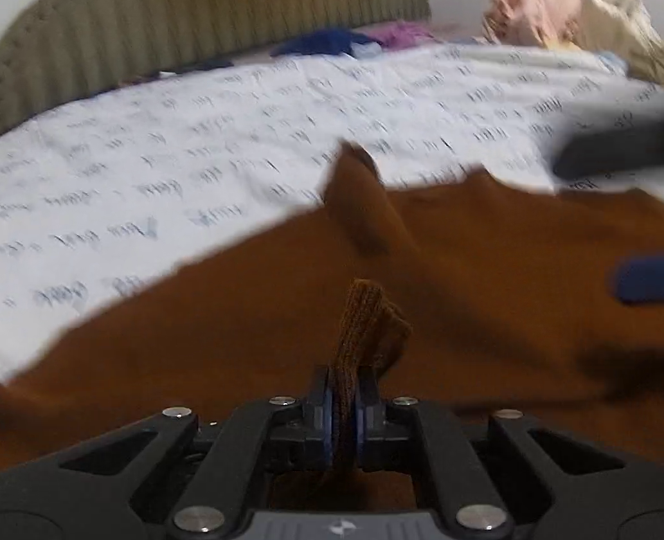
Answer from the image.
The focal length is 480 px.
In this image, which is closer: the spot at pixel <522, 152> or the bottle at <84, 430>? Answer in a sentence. I don't see a bottle.
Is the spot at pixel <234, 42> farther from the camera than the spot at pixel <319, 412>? yes
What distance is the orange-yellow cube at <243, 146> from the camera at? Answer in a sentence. This photo doesn't show any orange-yellow cube.
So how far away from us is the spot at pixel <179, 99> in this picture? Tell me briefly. Maybe 604 millimeters.
